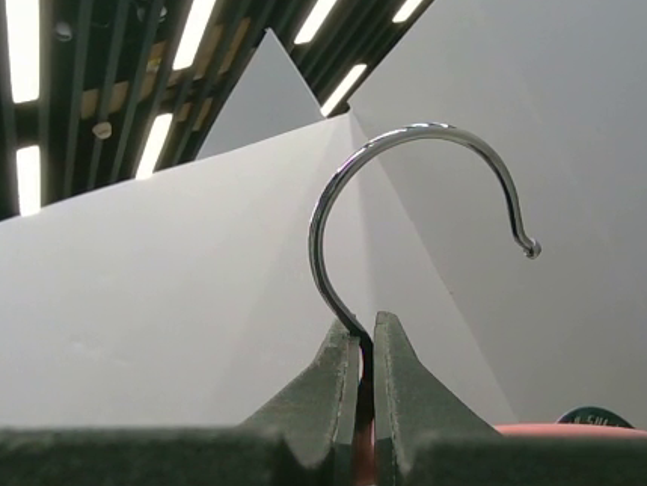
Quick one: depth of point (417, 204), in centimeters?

119.9 cm

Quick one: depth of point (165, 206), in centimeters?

105.6 cm

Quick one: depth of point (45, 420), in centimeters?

87.7 cm

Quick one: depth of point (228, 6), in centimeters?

287.2 cm

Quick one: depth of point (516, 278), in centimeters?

104.8 cm

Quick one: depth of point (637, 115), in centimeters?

77.3 cm

